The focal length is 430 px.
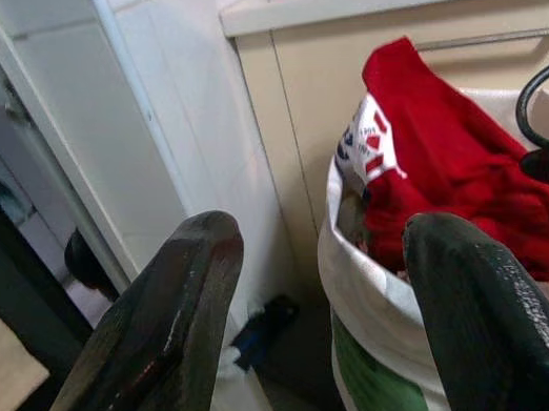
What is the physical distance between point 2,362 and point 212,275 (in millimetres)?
468

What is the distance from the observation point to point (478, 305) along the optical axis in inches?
2.56

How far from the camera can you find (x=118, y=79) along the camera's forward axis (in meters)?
0.427

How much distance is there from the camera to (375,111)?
1.318 ft

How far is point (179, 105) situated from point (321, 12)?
0.723 feet

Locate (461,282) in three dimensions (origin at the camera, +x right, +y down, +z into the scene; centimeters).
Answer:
(3.2, 1.3, 7.1)

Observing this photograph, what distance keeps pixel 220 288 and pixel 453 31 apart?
533 millimetres

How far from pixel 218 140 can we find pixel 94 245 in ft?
0.732

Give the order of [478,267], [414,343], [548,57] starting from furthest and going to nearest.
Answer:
[548,57] > [414,343] > [478,267]

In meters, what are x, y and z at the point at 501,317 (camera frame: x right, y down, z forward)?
(0.033, 0.016, 0.060)

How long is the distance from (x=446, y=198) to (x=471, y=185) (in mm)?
41

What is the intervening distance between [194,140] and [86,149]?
12.4 centimetres

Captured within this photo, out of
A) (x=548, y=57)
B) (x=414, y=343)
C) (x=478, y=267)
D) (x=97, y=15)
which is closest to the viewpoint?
(x=478, y=267)

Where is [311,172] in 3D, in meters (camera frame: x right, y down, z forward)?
(0.063, -0.052, 0.699)

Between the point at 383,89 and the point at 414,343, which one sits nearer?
the point at 414,343

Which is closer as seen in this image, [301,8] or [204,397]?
[204,397]

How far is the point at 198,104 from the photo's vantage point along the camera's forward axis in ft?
1.741

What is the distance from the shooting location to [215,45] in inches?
22.27

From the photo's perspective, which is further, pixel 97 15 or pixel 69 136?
pixel 69 136

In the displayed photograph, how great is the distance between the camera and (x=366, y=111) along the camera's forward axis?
40.0 centimetres

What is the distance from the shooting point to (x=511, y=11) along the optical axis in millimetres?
472

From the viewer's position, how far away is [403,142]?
15.85 inches

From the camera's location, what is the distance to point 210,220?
0.093 meters
